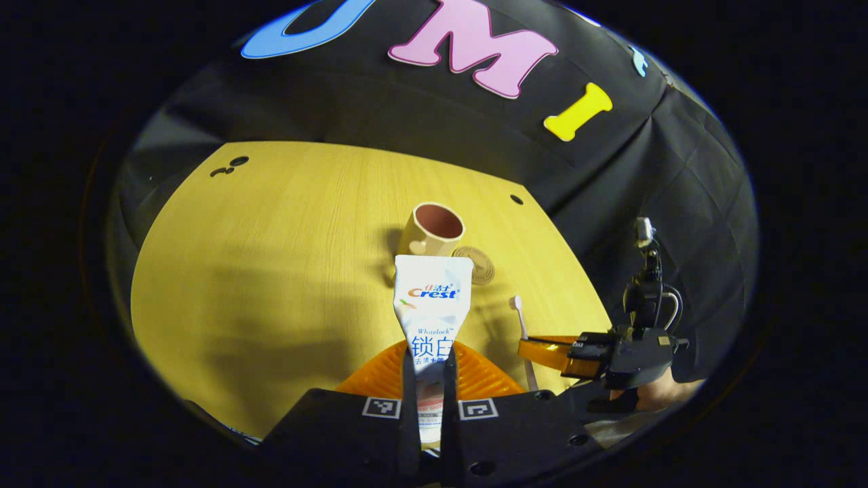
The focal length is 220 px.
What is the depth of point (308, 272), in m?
0.270
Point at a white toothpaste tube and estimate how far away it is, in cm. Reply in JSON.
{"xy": [432, 276], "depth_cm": 14.1}
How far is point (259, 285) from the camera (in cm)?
22.2
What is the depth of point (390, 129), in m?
0.486
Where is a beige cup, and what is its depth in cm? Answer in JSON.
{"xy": [426, 236], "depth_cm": 27.0}
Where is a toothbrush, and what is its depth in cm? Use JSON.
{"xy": [529, 367], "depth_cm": 24.4}
